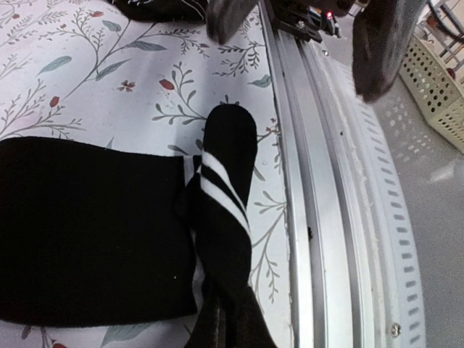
Do we move right or left to line up with the sock at pixel (97, 251)? -> Left
Quick one: in the hand's frame, is the sock at pixel (97, 251) up or down from the tool line, and how far? Roughly is fine. -> Up: 2 cm
depth of the sock at pixel (97, 251)
Roughly is fine. -> About 8 cm
